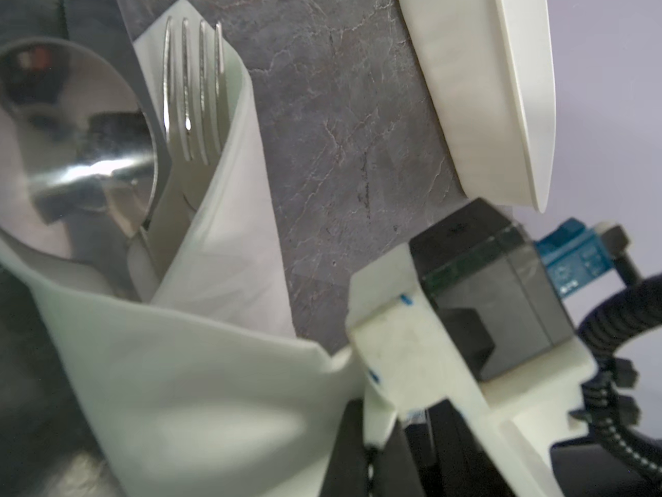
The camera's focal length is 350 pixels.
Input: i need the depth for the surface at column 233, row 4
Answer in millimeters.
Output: 126
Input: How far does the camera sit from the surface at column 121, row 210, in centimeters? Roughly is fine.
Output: 10
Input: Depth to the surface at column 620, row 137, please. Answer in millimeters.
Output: 431
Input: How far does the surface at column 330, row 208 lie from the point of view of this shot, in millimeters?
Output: 172
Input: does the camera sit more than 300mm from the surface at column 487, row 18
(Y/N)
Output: N
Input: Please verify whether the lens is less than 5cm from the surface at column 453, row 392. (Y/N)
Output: N
